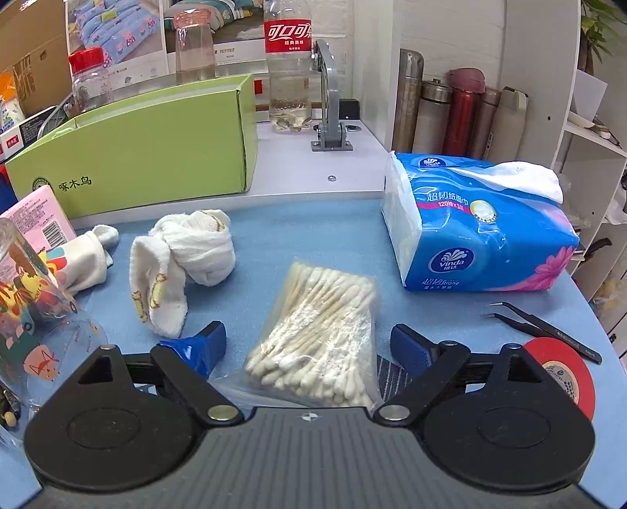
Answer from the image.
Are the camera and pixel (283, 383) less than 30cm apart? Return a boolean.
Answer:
True
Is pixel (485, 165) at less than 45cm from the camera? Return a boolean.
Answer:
True
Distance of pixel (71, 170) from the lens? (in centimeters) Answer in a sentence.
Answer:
The distance from the camera to pixel (71, 170) comes out to 19.5cm.
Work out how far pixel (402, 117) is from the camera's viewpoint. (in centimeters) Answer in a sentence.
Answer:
From the look of it, pixel (402, 117) is 46.1cm from the camera.
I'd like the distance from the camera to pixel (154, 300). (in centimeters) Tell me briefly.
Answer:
Measured from the camera, pixel (154, 300) is 13.9cm away.
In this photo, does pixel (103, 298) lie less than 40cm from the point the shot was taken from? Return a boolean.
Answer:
True
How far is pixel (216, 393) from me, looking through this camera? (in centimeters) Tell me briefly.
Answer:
Pixel (216, 393) sits 6.3cm from the camera.
